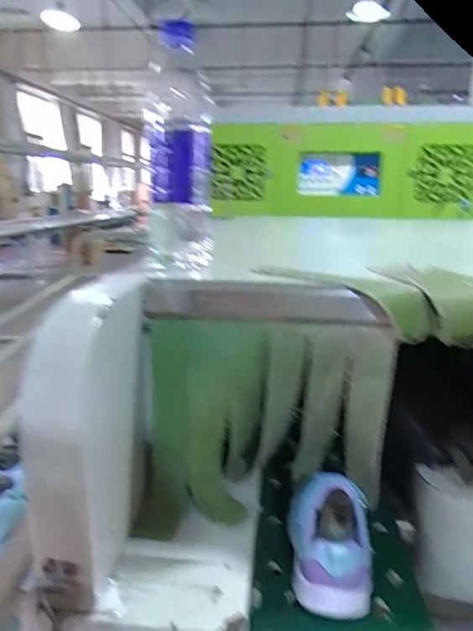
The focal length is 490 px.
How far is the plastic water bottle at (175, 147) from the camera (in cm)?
47.9
